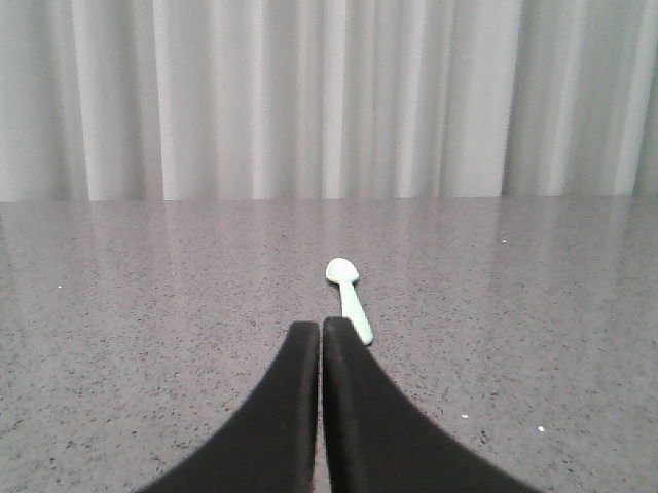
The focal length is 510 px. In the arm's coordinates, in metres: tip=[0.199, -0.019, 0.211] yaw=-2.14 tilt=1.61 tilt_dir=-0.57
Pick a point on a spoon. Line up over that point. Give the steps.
Spoon: at (341, 272)
Spot straight below the gripper: below the image
Gap right in the image ≈ 0.032 m
Gap up in the image ≈ 0.352 m
Image right, in the arm's axes = (cos(yaw), sin(yaw)) = (cos(-2.14), sin(-2.14)) = (-0.539, -0.842)
Image up, in the arm's axes = (-sin(yaw), cos(yaw)) = (0.842, -0.539)
Move = gap right × image right + gap up × image up = 0.032 × (-0.539, -0.842) + 0.352 × (0.842, -0.539) = (0.279, -0.217) m
Goal = tip + move = (0.199, -0.019) + (0.279, -0.217) = (0.478, -0.236) m
Length of the move = √(0.279² + (-0.217)²) = 0.353 m
Lined up to begin with (within 0.02 m)? 0.353 ≥ 0.02, so no
